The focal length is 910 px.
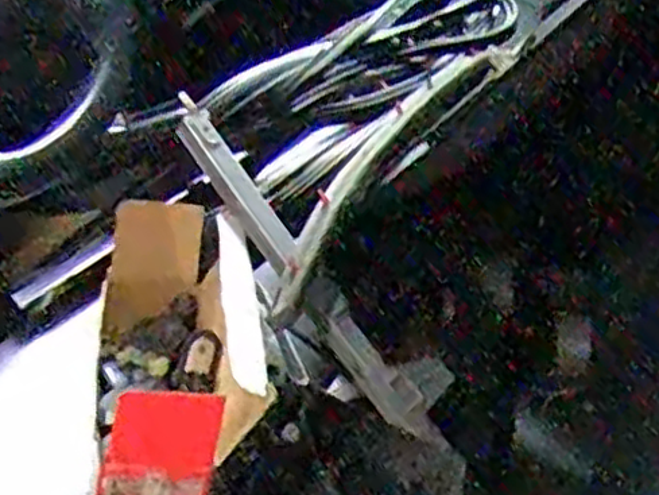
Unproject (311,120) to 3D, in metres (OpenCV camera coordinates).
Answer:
(-0.019, -0.136, 0.978)

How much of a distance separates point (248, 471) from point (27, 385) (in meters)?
0.30

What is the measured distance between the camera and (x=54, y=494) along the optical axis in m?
0.90

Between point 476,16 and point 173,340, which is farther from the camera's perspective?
point 476,16

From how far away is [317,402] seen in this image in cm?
64.3

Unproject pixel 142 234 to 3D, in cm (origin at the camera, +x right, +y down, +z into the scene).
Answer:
(-13.7, -1.0, 66.6)

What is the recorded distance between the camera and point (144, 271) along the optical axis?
69.9 cm

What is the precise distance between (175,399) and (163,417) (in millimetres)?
15

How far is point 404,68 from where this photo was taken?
1078 millimetres

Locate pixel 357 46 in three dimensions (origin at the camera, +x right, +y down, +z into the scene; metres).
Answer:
(0.031, -0.218, 0.991)

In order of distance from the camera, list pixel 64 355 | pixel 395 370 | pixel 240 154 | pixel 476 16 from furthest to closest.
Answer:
pixel 476 16 → pixel 240 154 → pixel 64 355 → pixel 395 370

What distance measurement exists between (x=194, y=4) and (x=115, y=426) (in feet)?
2.40

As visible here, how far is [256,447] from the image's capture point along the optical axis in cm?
62.1

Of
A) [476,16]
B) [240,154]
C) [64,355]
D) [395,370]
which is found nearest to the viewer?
[395,370]

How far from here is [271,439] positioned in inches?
24.68

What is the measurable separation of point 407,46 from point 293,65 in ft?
0.62

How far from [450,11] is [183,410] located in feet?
2.65

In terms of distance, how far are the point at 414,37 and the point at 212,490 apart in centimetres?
67.1

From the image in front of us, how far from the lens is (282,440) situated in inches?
24.84

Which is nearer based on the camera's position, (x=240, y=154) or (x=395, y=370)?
(x=395, y=370)

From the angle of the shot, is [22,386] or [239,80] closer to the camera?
[22,386]

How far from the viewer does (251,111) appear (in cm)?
91.7

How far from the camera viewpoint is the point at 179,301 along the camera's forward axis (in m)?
0.67
